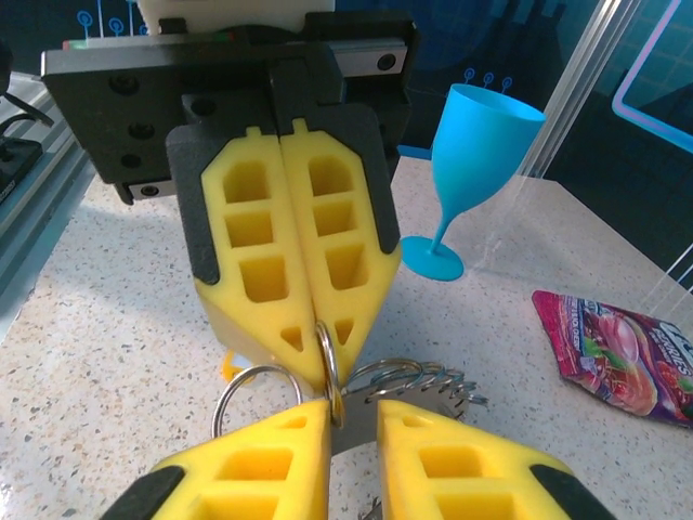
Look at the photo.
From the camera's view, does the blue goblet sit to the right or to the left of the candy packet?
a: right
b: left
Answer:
b
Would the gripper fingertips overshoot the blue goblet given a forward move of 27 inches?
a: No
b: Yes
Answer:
b
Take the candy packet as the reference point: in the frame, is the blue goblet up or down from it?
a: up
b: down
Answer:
a
